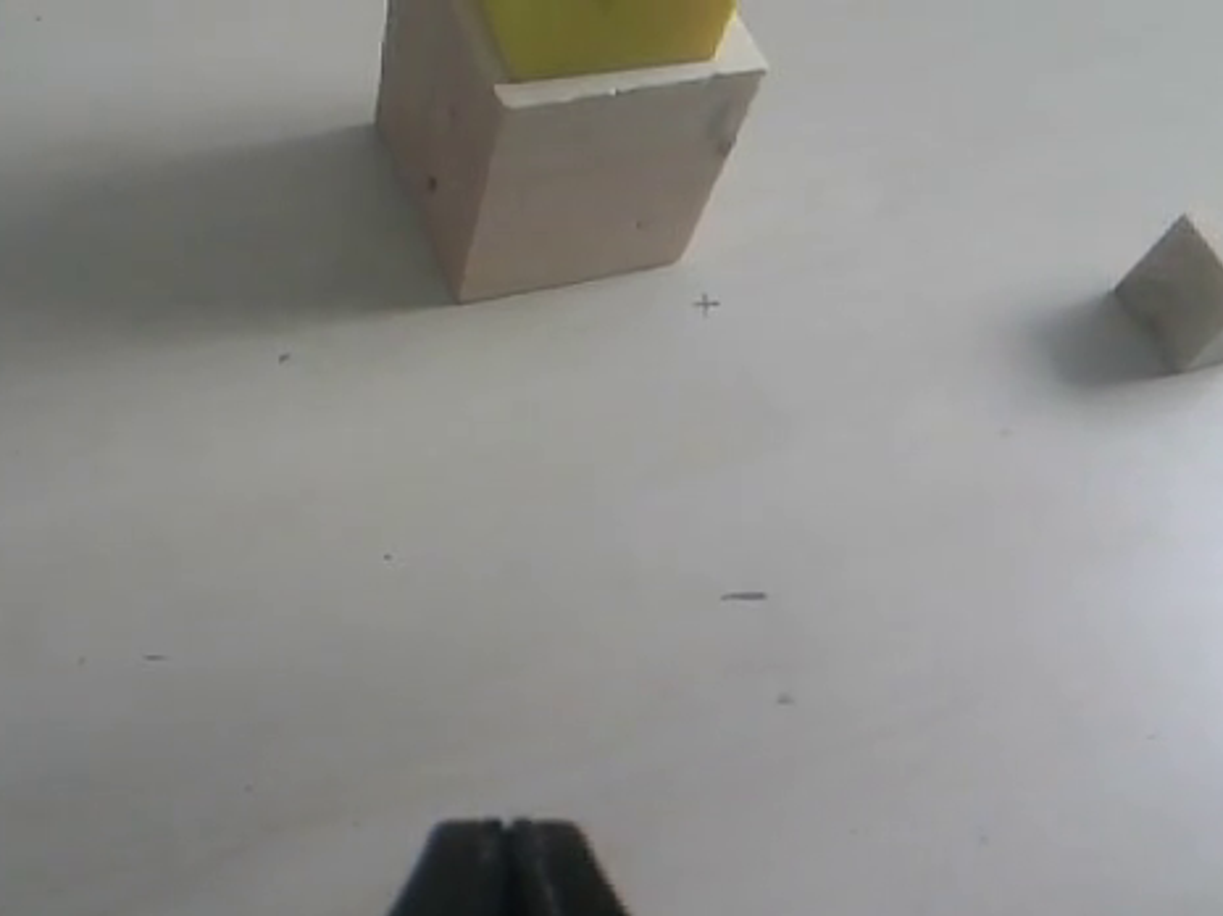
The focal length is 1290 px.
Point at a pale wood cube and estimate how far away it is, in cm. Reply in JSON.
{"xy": [553, 182], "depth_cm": 36.3}
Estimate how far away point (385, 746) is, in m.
0.328
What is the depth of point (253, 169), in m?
0.408
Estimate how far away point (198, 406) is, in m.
0.365
